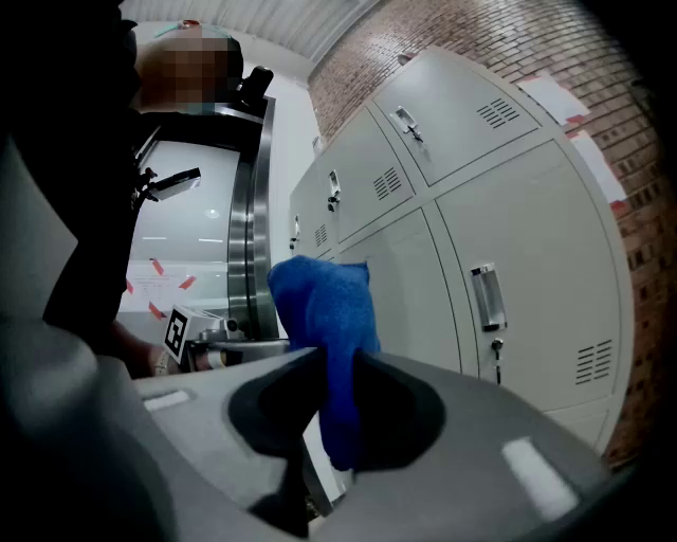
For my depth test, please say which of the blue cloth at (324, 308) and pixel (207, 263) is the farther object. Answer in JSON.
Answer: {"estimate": "pixel (207, 263)"}
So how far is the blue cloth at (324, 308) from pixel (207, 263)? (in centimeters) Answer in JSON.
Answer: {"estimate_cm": 89.3}
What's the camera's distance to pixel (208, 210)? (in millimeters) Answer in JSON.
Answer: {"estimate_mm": 765}
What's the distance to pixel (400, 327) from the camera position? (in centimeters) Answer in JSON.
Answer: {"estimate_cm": 31.9}
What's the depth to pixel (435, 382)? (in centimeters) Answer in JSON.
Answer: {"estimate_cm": 5.8}
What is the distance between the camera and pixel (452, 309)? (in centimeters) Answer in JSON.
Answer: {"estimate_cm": 24.4}
